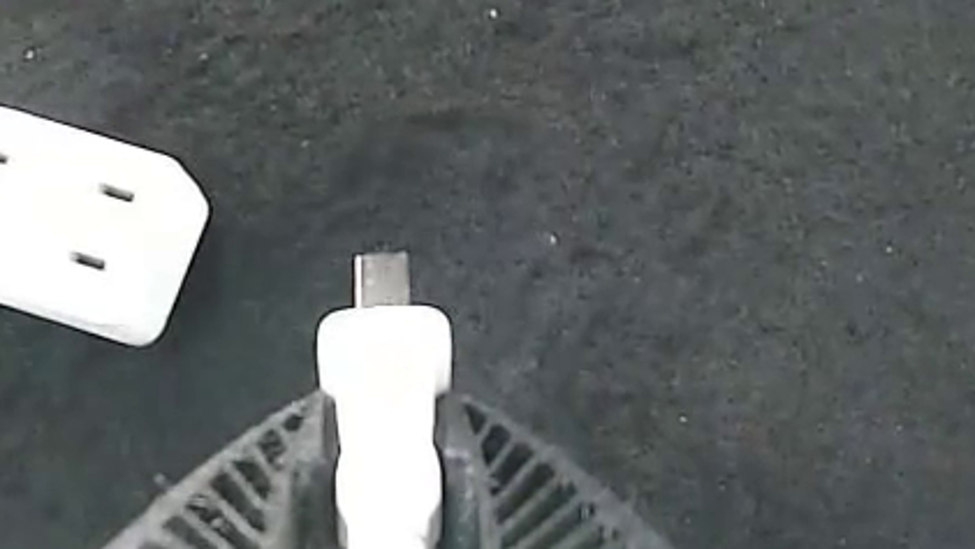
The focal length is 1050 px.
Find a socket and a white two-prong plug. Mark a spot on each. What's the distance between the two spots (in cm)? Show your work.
Socket: at (26, 216), depth ≈ 17.0 cm
White two-prong plug: at (383, 448), depth ≈ 12.2 cm
Offset in the image plane ≈ 6.8 cm
Depth offset = 17.0 - 12.2 = 4.8 cm
Straight-line distance = sqrt(offset in the image plane^2 + depth offset^2) = sqrt(6.8^2 + 4.8^2) = 8.3 cm
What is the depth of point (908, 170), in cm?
19.2
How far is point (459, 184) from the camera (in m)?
0.192
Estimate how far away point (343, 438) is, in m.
0.123
